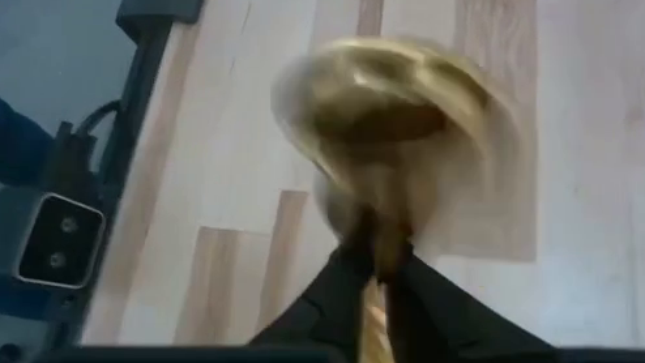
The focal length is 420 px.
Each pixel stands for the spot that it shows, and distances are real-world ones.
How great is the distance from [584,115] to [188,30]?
258mm

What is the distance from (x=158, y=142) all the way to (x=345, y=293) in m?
0.230

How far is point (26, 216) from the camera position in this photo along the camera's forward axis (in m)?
0.205

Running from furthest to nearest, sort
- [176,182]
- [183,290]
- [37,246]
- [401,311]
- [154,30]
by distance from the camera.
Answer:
[154,30], [176,182], [183,290], [37,246], [401,311]

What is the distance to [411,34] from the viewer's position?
0.266 metres

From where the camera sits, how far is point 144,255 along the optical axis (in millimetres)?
247

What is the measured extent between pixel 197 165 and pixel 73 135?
69 millimetres

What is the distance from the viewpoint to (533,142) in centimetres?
22.8

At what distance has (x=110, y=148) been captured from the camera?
27.0 cm

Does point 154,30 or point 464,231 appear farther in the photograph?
point 154,30

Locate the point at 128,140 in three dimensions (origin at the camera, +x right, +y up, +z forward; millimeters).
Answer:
(-125, 27, 277)

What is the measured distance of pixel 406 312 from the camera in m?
0.079

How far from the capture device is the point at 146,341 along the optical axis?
0.229 metres

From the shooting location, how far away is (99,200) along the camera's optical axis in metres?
0.245

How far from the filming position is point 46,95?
133.2 cm

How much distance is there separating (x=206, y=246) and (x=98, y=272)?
67mm

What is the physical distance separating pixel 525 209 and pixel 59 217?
23.8 centimetres

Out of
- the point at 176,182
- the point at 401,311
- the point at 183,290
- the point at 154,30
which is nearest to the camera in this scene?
the point at 401,311

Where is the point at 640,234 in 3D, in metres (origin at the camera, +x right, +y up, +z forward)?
(0.156, -0.026, 0.202)

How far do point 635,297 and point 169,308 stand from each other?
0.772 ft

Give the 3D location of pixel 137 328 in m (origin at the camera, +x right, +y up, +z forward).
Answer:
(-0.101, -0.081, 0.232)

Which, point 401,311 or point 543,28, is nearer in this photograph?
point 401,311

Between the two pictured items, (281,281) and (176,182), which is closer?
(281,281)
